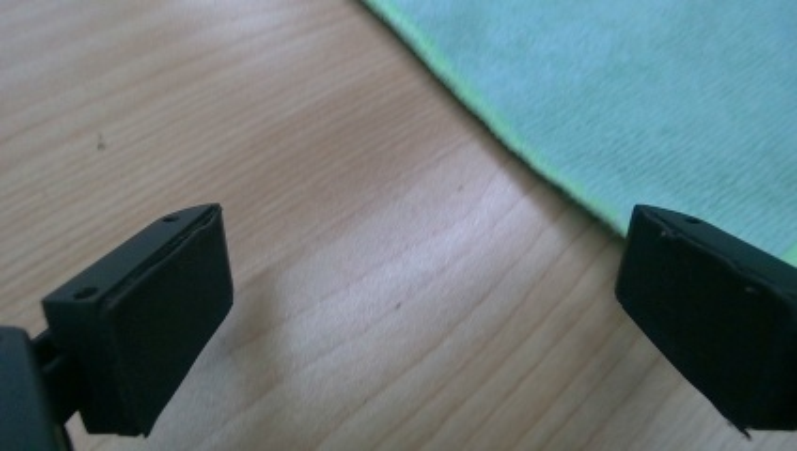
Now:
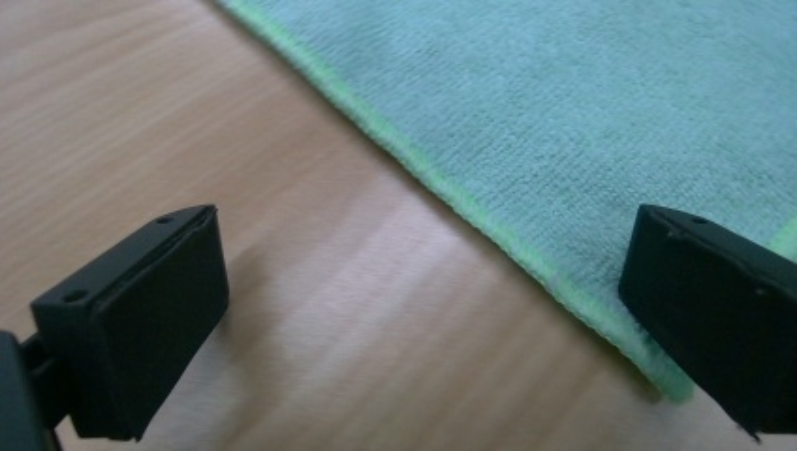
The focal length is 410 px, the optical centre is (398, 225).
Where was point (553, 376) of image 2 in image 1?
hidden
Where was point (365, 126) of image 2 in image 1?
[459, 93]
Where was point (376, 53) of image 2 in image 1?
[474, 39]
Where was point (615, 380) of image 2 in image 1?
hidden
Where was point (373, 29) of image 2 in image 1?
[472, 19]
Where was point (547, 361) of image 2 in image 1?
hidden
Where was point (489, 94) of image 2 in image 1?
[567, 85]
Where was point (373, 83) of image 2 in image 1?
[469, 62]
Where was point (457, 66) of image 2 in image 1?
[542, 59]
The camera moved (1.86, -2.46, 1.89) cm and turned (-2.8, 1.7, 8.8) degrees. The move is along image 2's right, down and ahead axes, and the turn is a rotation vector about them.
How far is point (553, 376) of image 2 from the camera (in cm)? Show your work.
Match in image 1: hidden, so can't triangulate
Estimated depth ≈ 9.2 cm
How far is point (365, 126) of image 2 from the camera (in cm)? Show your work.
Match in image 1: (459, 93)
Lens distortion: small
Without the rotation = (459, 93) rotated by (2.8, -1.7, -8.8) degrees = (425, 64)
Parallax in y = 64 - 126 = -62 px
Pixels from centre = 64 - 225 = -161 px
Depth = (focal length · move down - pixels from centre · move ahead) / parallax = (410 · (-2.46) - (-161) · 1.89) / (-62) = (-1008.6 - (-304.29)) / (-62) = -704.31 / (-62) = 11.4 cm
